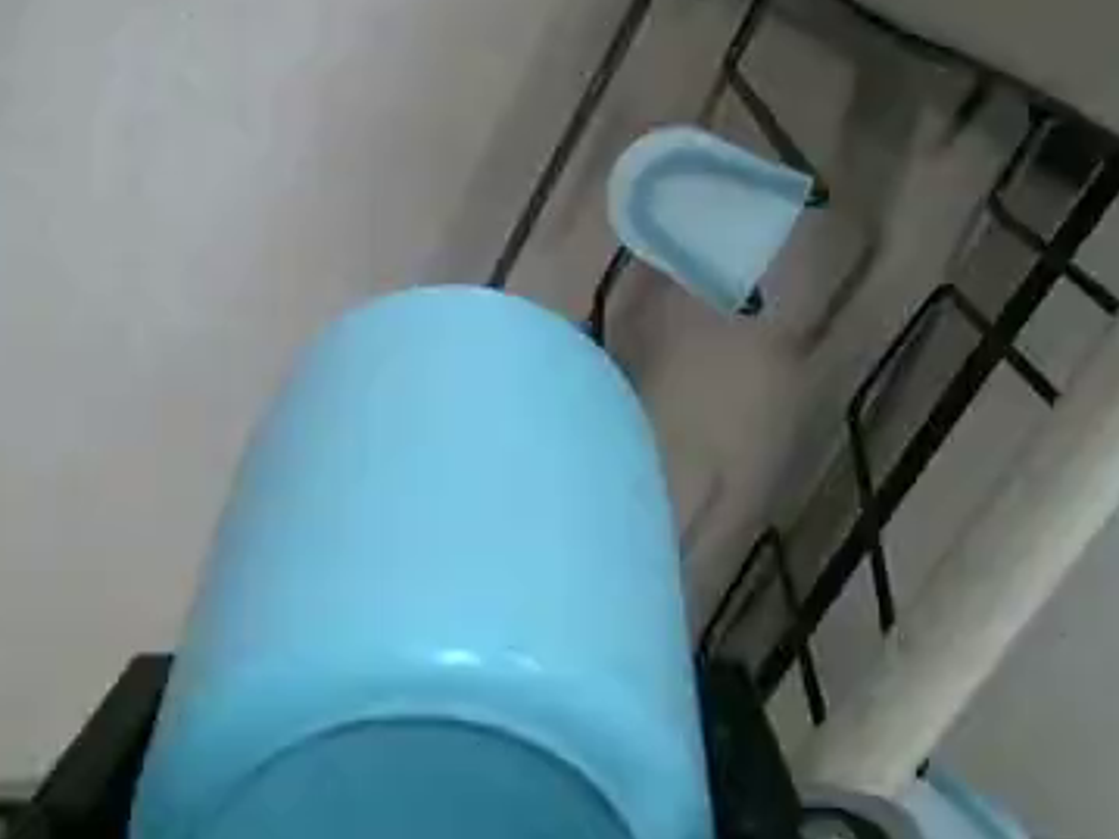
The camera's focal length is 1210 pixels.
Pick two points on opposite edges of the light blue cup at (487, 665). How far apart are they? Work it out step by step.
Physical span ~ 5.1 cm
Endpoints: (179, 665), (690, 665)
Span in pixels = 690 - 179 = 511 px
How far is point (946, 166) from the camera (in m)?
0.319
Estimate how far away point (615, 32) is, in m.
0.310
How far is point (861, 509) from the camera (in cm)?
34.2
